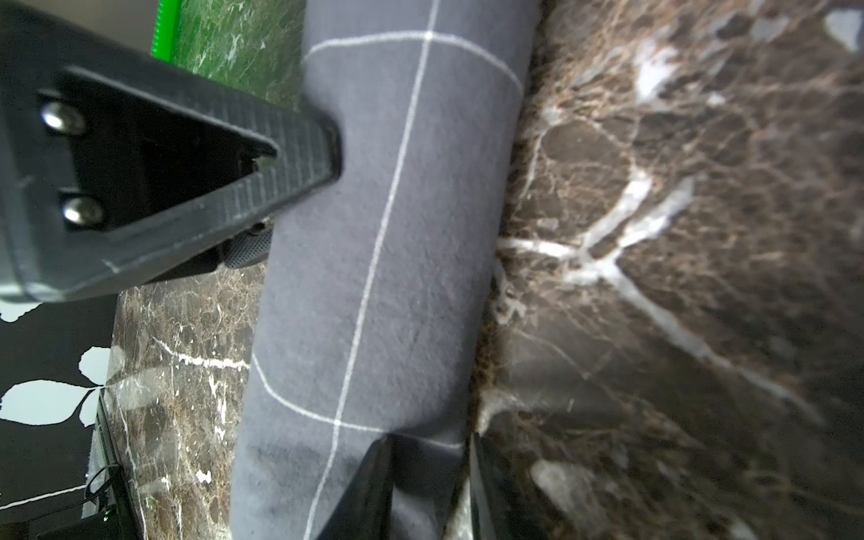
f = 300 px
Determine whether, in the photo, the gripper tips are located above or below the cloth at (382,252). below
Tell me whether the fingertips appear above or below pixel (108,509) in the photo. above
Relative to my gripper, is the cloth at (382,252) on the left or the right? left
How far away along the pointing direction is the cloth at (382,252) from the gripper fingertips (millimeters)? 12 mm
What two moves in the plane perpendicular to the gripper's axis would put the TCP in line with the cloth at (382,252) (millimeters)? left by 13 mm and up by 57 mm
